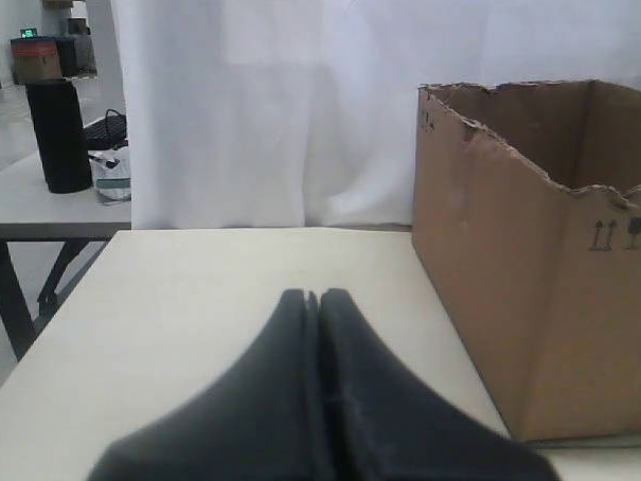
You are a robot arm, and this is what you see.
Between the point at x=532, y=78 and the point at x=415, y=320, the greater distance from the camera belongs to the point at x=532, y=78.
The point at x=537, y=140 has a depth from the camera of 63.6 cm.
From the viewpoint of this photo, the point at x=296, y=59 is 63.4 cm away.
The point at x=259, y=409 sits 6.9 cm from the camera.
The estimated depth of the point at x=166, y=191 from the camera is 72.7 cm.
